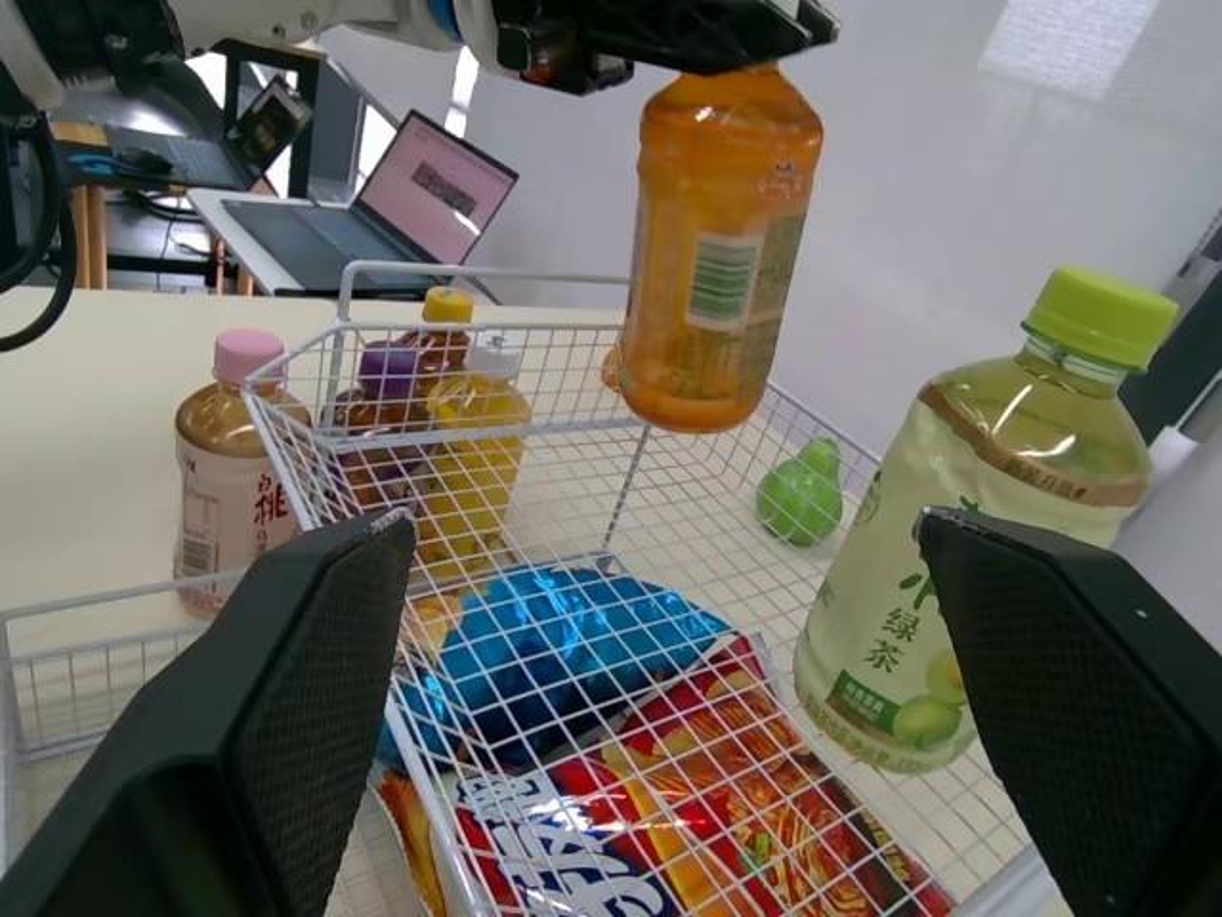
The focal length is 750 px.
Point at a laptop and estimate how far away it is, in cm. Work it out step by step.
Location: (434, 191)
Edge pixels: (279, 263), (492, 159)
Apparent size = √((492 - 279)² + (263 - 159)²) = 237 px
Physical size ≈ 34.9 cm
Distance = focal length · physical size / apparent size = 750 · 34.9 / 237 = 110.4 cm
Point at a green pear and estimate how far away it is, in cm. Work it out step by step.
Location: (799, 507)
Edge pixels: (766, 524), (839, 475)
Apparent size = √((839 - 766)² + (524 - 475)²) = 88 px
Physical size ≈ 7.1 cm
Distance = focal length · physical size / apparent size = 750 · 7.1 / 88 = 60.5 cm
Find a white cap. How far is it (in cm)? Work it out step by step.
Location: (493, 358)
Edge pixels: (468, 350), (520, 363)
Apparent size = √((520 - 468)² + (363 - 350)²) = 54 px
Physical size ≈ 2.9 cm
Distance = focal length · physical size / apparent size = 750 · 2.9 / 54 = 40.3 cm
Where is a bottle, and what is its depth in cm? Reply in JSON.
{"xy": [1024, 438], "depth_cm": 17.4}
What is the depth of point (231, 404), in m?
0.35
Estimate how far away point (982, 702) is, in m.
0.09
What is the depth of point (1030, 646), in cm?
7.8
